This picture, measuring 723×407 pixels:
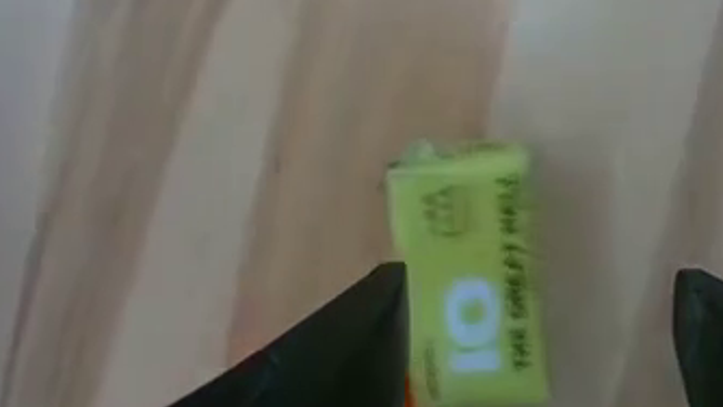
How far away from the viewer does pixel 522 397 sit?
0.142 meters

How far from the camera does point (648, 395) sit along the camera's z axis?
0.159 m

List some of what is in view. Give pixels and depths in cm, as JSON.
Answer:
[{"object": "small yellow-green rectangular stapler", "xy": [472, 282], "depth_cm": 14.1}]

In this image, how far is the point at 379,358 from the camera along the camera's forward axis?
8.8 cm

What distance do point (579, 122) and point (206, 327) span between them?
0.310ft

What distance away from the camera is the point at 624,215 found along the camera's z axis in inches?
6.03

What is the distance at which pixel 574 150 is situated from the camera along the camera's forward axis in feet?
0.498

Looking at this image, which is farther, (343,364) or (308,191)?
(308,191)

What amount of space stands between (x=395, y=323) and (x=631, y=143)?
0.277 ft

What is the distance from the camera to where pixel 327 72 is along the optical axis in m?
0.154

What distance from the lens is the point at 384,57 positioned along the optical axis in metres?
0.152

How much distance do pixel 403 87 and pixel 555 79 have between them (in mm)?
34

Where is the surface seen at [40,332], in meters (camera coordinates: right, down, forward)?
(-0.069, 0.028, 0.167)

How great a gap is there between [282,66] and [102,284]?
0.202ft

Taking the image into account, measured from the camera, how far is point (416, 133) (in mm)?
154

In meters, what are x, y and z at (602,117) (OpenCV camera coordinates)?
(0.054, -0.019, 0.150)

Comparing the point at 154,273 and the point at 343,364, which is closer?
the point at 343,364
